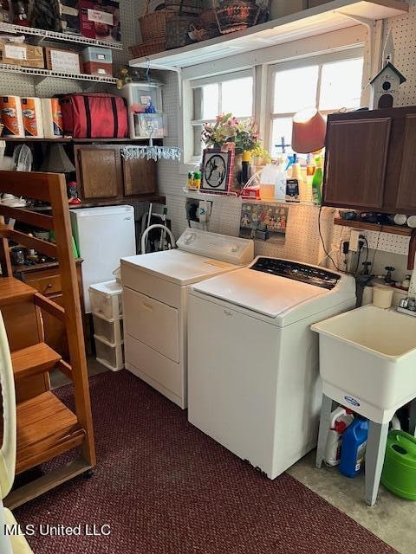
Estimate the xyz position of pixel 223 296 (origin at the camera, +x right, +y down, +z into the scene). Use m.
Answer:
(0.08, 0.10, 2.16)

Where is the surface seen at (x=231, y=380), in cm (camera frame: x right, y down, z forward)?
(12, 54, 218)

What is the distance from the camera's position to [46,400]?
221cm

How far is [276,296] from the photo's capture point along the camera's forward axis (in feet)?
6.99

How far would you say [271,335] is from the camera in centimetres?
192

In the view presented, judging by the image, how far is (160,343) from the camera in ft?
8.80

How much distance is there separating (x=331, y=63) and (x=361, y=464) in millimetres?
2208

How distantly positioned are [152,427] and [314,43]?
242 cm

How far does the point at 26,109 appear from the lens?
297 cm

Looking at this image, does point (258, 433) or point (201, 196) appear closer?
point (258, 433)

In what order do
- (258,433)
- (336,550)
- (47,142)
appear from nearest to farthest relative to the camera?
1. (336,550)
2. (258,433)
3. (47,142)

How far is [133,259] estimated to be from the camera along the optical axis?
2.84m

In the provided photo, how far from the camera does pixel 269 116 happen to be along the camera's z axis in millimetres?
2803

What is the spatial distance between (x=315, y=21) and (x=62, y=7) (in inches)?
75.9

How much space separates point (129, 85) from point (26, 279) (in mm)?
1728

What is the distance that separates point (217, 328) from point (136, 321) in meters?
0.85

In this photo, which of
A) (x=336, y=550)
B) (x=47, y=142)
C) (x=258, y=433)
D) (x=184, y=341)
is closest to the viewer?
(x=336, y=550)

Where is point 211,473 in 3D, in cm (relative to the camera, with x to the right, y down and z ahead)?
(2, 101, 216)

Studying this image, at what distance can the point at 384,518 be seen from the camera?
1887 millimetres

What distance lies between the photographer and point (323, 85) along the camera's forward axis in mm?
2479

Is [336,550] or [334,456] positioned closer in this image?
[336,550]

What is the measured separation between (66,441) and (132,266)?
3.85 feet
